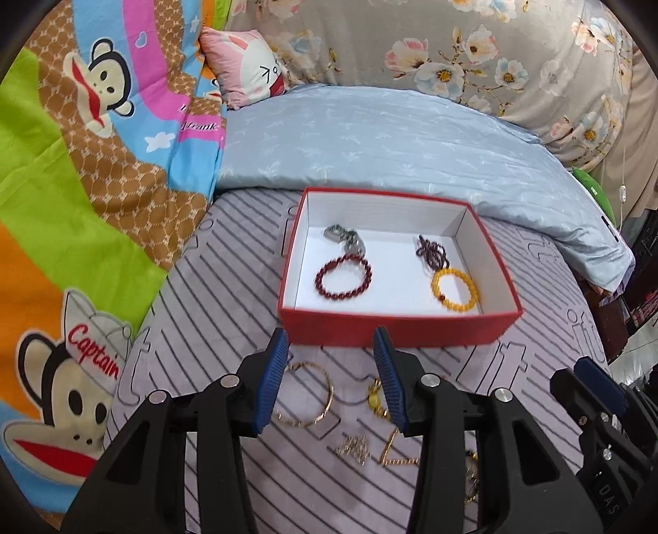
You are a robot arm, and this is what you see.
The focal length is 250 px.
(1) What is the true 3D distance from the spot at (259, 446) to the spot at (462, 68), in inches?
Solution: 50.3in.
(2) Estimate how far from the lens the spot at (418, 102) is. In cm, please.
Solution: 79.2cm.
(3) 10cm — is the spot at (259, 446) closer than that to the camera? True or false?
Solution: False.
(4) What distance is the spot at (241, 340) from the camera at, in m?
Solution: 0.236m.
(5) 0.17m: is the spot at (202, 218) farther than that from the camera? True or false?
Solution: True.
